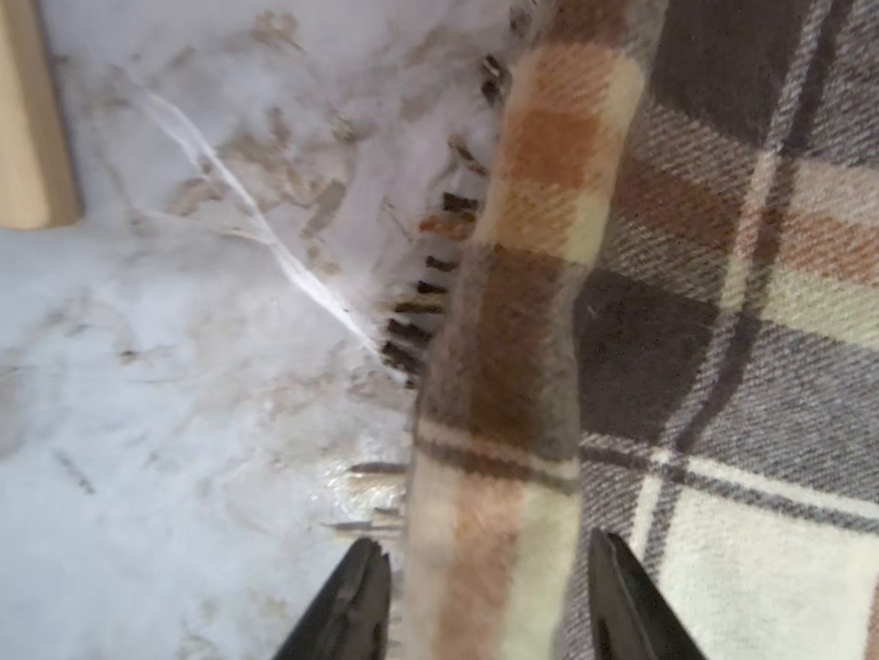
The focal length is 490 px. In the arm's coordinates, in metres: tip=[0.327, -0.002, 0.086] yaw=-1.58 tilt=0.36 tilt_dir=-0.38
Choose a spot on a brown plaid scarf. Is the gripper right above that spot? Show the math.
Brown plaid scarf: pixel (859, 284)
Spot straight below the gripper: (464, 414)
Offset right in the image ≈ 0.101 m
Offset up in the image ≈ 0.045 m
Image right, in the arm's axes = (cos(yaw), sin(yaw)) = (cos(-1.58), sin(-1.58)) = (-0.009, -1.000)
Image up, in the arm's axes = (-sin(yaw), cos(yaw)) = (1.000, -0.009)
Move = offset right × image right + offset up × image up = 0.101 × (-0.009, -1.000) + 0.045 × (1.000, -0.009) = (0.044, -0.101) m
Goal = tip + move = (0.327, -0.002) + (0.044, -0.101) = (0.371, -0.103) m
Distance to move = √(0.044² + (-0.101)²) = 0.110 m
Lined up (within 0.02 m)? 0.110 ≥ 0.02, so no
